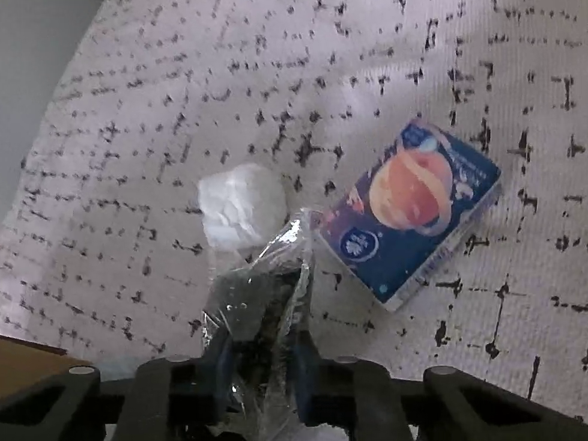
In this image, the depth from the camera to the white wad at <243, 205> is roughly 22.0 centimetres.
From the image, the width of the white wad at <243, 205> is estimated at 4.5 centimetres.
